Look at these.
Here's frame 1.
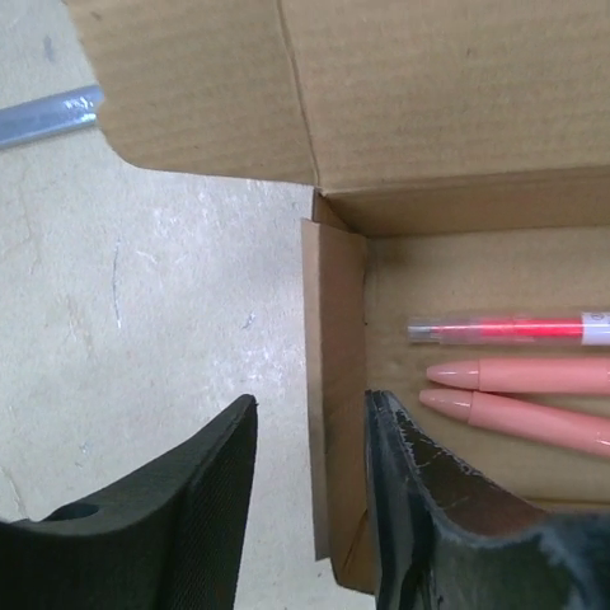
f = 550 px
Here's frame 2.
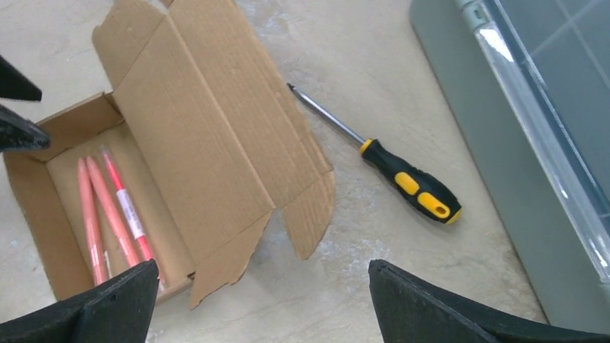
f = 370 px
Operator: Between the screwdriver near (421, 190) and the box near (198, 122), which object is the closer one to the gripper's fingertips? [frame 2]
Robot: The box.
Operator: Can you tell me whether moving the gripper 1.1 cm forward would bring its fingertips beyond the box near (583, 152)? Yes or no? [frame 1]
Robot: No.
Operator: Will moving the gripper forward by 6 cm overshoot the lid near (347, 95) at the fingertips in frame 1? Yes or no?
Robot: Yes.
